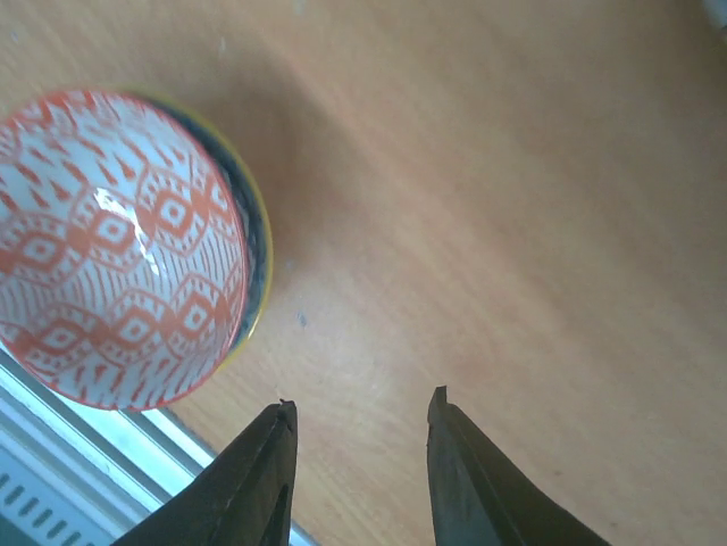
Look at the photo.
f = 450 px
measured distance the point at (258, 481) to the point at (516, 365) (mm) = 195
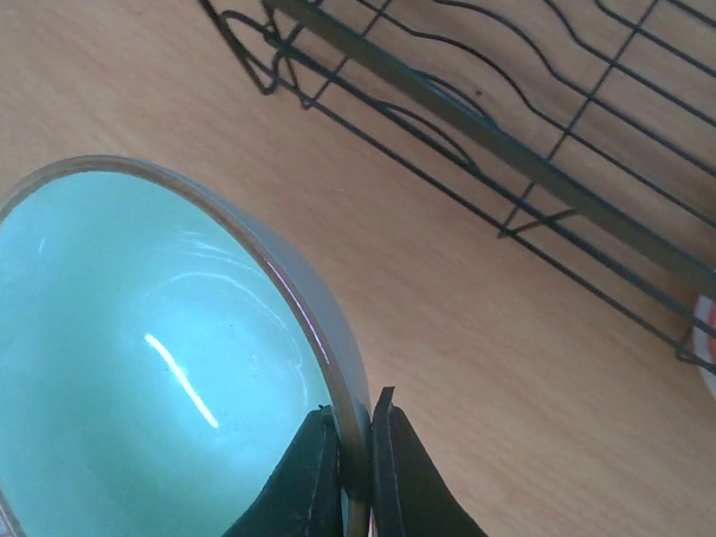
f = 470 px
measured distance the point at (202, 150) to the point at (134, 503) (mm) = 225
